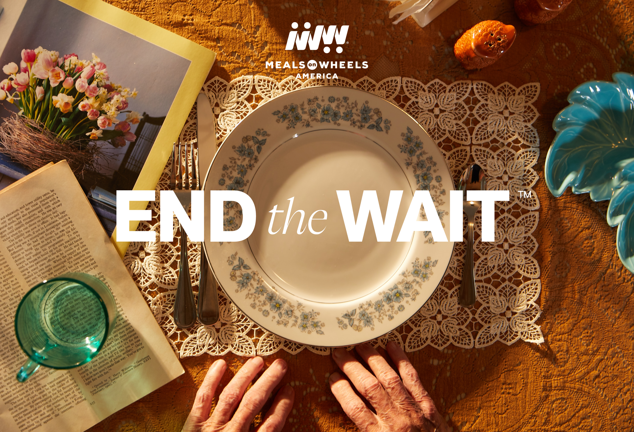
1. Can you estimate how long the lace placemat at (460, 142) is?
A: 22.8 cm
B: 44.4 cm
B
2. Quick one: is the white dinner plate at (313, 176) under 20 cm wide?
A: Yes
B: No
B
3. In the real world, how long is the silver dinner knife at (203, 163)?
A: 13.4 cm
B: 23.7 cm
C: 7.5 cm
B
